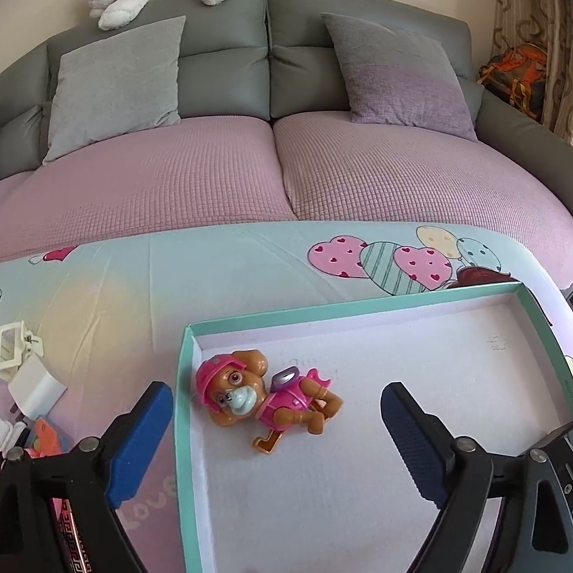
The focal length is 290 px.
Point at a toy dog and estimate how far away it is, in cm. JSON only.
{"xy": [230, 383], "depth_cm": 15.1}
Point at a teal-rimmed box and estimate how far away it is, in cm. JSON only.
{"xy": [410, 301], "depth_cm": 19.3}
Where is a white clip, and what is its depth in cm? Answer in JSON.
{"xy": [30, 343], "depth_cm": 18.6}
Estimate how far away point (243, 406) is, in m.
0.147
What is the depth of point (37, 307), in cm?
22.7
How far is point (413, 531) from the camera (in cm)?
11.8
